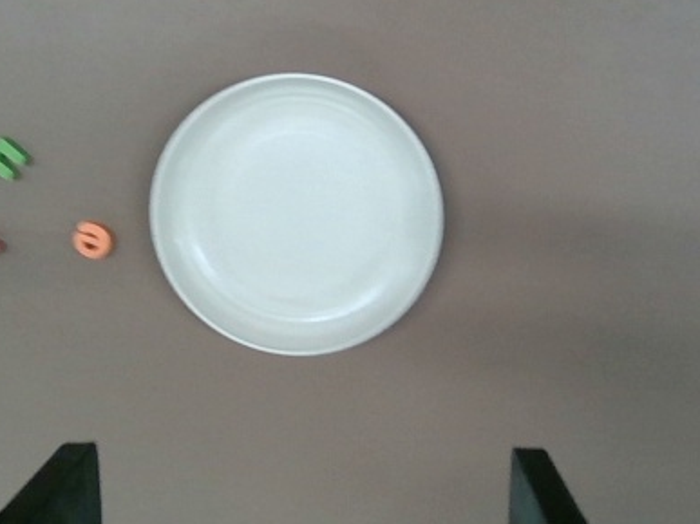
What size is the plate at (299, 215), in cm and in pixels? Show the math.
Actual size ~ 19.9 cm
Edges: (151, 215), (442, 215)
Size in the image = 442 - 151 = 291 px
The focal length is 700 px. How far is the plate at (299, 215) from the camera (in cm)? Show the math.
Distance = focal length * actual size / size in the image = 700 * 19.9 / 291 = 47.9 cm
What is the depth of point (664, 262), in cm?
50.8
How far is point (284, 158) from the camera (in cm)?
49.0
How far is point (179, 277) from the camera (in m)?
0.495
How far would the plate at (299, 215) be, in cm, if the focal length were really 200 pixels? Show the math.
Distance = focal length * actual size / size in the image = 200 * 19.9 / 291 = 13.7 cm
